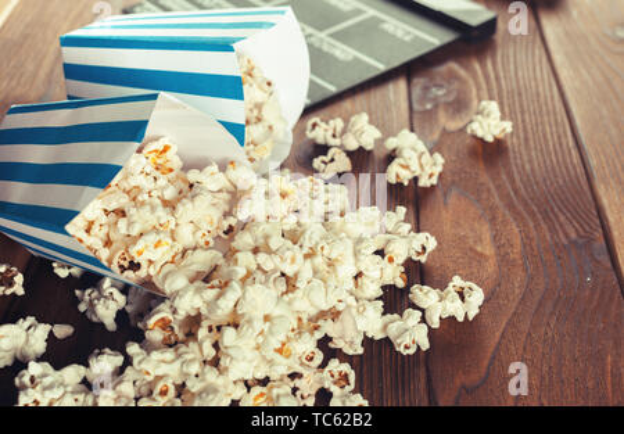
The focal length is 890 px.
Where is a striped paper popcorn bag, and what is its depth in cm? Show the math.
Location: (203, 68)
Edges: (61, 40), (305, 88)
Apparent size = sqrt((305 - 61)^2 + (88 - 40)^2) = 249 px
Real size: about 16.0 cm
Distance = focal length * real size / apparent size = 890 * 16.0 / 249 = 57.2 cm
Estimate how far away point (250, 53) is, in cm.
57.3
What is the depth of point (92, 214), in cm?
50.9
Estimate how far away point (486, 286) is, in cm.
53.5
